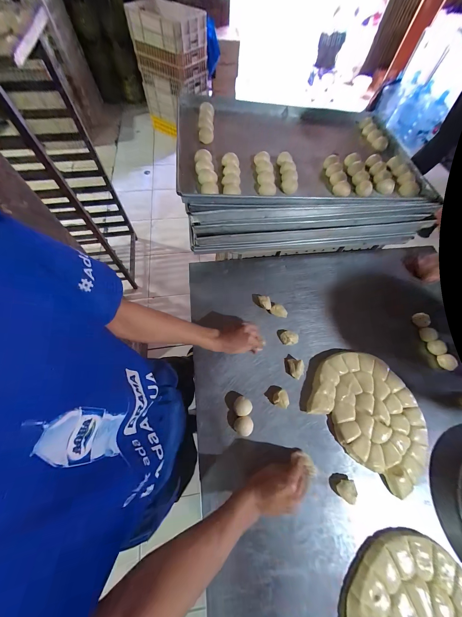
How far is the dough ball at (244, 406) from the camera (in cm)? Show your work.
Opposite edges: (241, 395), (241, 417)
Physical size ~ 5.2 cm
Size in the image = 417 - 395 = 22 px
Focal length ~ 210 px
Depth = focal length * physical size / size in the image = 210 * 5.2 / 22 = 49.6 cm
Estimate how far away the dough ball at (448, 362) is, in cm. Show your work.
Opposite edges: (436, 362), (457, 362)
Physical size ~ 5.8 cm
Size in the image = 457 - 436 = 21 px
Depth = focal length * physical size / size in the image = 210 * 5.8 / 21 = 58.0 cm
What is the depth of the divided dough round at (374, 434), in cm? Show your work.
Opposite edges: (318, 364), (426, 471)
Physical size ~ 37.3 cm
Size in the image = sqrt((426 - 318)**2 + (471 - 364)**2) = 152 px
Depth = focal length * physical size / size in the image = 210 * 37.3 / 152 = 51.5 cm
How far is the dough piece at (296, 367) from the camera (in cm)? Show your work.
Opposite edges: (295, 359), (295, 379)
Physical size ~ 5.3 cm
Size in the image = 379 - 359 = 20 px
Depth = focal length * physical size / size in the image = 210 * 5.3 / 20 = 55.6 cm
